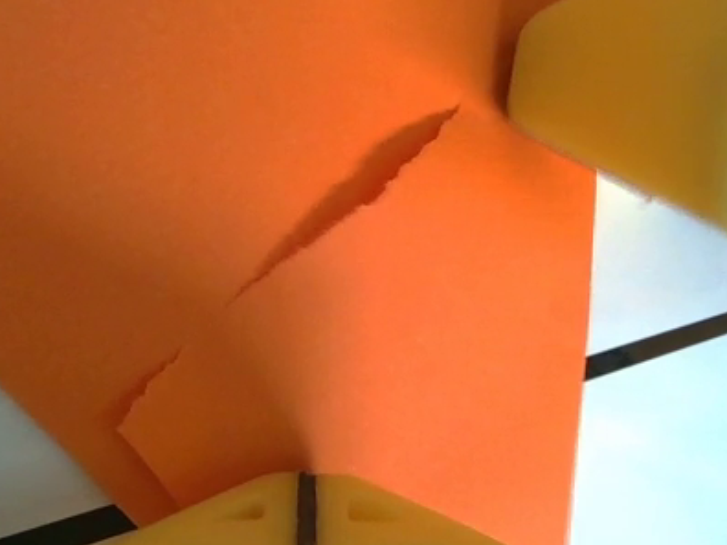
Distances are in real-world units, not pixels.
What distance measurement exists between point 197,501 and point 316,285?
0.030 metres

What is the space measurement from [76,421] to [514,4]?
0.081 m

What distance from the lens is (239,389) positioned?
8.9 cm

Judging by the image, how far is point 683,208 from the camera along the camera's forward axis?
7.9 centimetres

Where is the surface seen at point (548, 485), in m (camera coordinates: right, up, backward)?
(0.029, -0.033, -0.118)

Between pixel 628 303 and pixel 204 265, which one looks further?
pixel 628 303

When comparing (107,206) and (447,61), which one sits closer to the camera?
(107,206)

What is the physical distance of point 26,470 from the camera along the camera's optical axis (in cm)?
7.8

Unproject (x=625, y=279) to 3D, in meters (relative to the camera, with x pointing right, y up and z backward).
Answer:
(0.042, -0.001, -0.123)

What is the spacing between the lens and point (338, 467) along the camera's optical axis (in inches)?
3.86

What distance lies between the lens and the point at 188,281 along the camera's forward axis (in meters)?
0.084

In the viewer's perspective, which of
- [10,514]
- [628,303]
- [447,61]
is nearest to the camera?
[10,514]

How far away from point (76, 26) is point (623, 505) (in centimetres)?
11.4

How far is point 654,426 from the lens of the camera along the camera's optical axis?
131mm

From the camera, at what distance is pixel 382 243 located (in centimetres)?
9.7

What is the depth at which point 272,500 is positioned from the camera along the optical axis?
0.270ft

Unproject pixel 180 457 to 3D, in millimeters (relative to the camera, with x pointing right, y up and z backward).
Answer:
(-22, -22, -87)

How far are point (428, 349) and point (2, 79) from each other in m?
0.064

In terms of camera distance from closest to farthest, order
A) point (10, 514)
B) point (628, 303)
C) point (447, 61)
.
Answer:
point (10, 514) < point (447, 61) < point (628, 303)

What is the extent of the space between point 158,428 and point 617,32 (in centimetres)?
7.1

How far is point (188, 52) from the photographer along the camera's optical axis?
81 millimetres
